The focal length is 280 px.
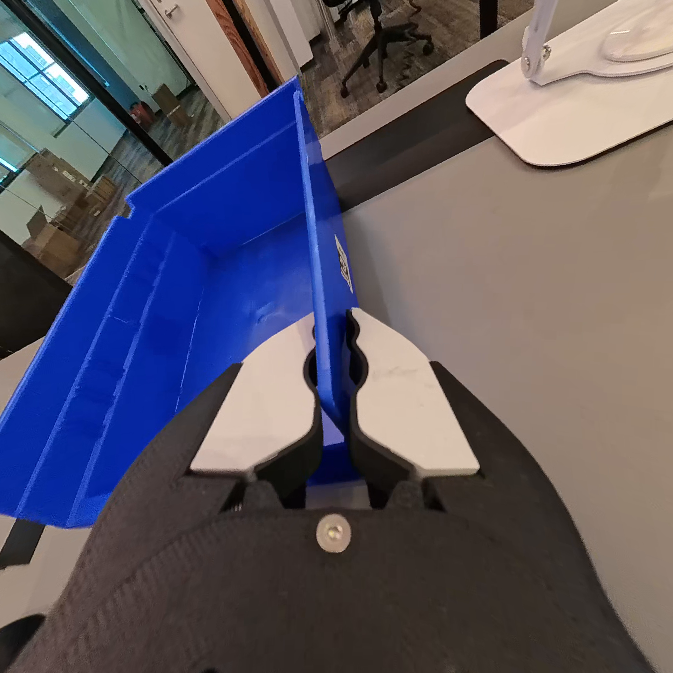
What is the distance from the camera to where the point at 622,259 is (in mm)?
155

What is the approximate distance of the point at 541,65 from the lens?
22.7cm

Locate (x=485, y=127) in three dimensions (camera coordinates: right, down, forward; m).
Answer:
(0.134, -0.187, 0.254)

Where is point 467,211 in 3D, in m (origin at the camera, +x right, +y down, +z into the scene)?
(0.102, -0.097, 0.219)

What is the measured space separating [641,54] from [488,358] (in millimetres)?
249

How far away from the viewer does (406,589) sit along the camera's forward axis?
0.04m

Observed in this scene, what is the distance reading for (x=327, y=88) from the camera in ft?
8.11

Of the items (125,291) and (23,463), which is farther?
(125,291)

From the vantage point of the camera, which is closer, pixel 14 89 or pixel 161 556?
pixel 161 556

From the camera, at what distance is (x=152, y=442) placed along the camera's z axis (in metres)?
0.07

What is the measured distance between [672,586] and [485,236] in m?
0.19

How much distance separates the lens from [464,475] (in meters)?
0.06

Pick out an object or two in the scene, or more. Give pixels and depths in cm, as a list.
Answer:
- blue bin (182, 291): 30.2 cm
- grey table (510, 291): 17.5 cm

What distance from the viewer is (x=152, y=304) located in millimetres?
266

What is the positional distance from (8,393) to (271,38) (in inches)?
147.71

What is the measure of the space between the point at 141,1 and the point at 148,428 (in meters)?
4.05

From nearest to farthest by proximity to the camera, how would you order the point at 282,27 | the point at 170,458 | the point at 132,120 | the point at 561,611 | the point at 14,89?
the point at 561,611 → the point at 170,458 → the point at 132,120 → the point at 282,27 → the point at 14,89

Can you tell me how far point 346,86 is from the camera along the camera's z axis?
2288mm
